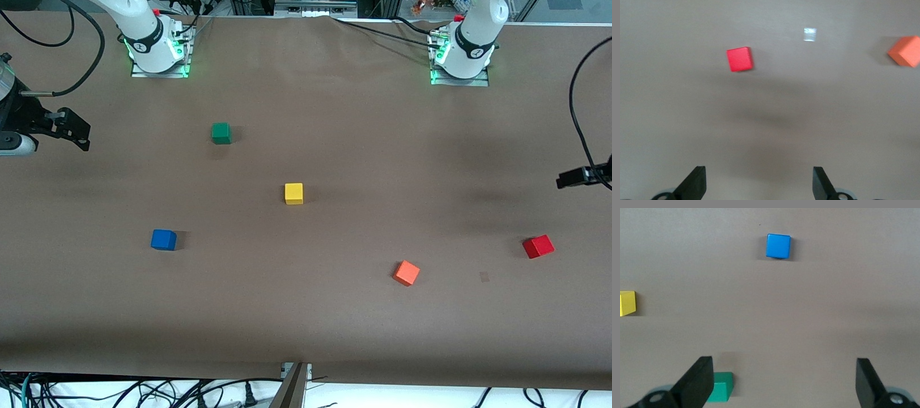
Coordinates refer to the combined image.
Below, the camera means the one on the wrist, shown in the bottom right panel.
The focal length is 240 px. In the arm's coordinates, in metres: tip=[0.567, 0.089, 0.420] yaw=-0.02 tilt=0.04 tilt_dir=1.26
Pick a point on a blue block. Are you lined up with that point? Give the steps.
Blue block: at (778, 245)
Going straight down, the gripper lands at: (795, 286)
Offset right in the image ≈ -0.034 m
Offset up in the image ≈ 0.097 m
Image right, in the arm's axes = (cos(yaw), sin(yaw)) = (cos(-0.02), sin(-0.02)) = (1.000, -0.020)
Image up, in the arm's axes = (-sin(yaw), cos(yaw)) = (0.020, 1.000)
Move = offset right * image right + offset up * image up = -0.034 * (1.000, -0.020) + 0.097 * (0.020, 1.000) = (-0.032, 0.098) m
Target = tip + move = (0.567, 0.089) + (-0.032, 0.098) = (0.535, 0.187) m
Distance to move = sqrt((-0.032)^2 + 0.098^2) = 0.103 m
Lined up (within 0.02 m)? 0.103 >= 0.02, so no
